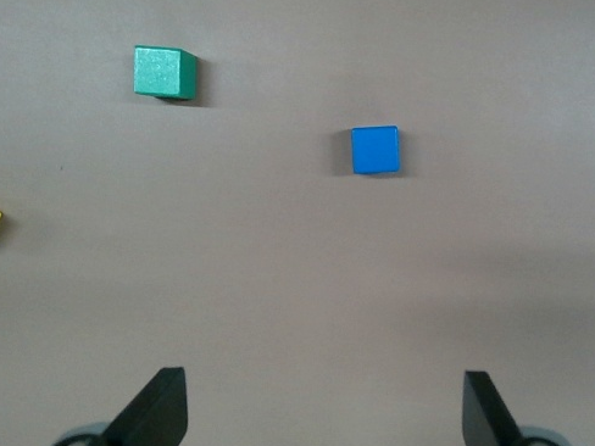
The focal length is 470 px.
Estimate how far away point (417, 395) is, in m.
0.609
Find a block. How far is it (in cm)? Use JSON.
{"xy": [165, 71], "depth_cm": 48.9}
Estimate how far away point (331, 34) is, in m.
0.537
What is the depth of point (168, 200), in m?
0.560
